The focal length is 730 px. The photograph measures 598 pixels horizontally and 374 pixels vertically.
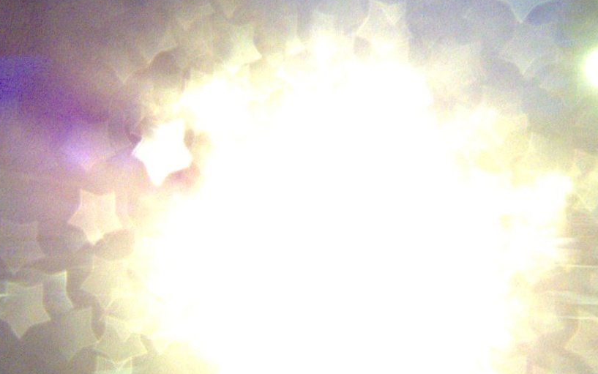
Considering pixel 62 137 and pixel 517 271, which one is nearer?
pixel 517 271

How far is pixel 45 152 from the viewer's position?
2799 cm

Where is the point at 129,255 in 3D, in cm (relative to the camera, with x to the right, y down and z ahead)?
(-435, 167, 1817)

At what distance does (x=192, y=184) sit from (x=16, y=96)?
26252mm

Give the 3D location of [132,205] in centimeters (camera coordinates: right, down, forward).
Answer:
(-977, 101, 4165)

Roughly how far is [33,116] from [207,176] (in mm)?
34733

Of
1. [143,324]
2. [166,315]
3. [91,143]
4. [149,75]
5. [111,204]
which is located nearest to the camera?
[143,324]

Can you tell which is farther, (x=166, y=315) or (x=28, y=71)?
(x=28, y=71)

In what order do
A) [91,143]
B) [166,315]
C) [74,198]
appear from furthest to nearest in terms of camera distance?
[91,143], [74,198], [166,315]

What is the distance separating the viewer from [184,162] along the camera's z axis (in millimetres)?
49142

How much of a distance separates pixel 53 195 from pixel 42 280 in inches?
726

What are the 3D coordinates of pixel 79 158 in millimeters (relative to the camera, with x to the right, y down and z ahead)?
(-9903, -1230, 31797)

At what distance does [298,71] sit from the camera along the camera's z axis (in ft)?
186

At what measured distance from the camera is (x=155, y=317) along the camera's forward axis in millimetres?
8768

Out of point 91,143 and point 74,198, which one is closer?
point 74,198

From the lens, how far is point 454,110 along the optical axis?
36862mm

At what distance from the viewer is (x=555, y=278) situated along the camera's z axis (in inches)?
575

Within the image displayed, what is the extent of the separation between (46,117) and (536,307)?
22.2m

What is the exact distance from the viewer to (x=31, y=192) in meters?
27.2

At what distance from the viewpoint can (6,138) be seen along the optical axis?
24.6m

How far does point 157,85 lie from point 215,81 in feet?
37.9

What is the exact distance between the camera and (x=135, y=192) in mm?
47755

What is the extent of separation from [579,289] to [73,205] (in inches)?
970
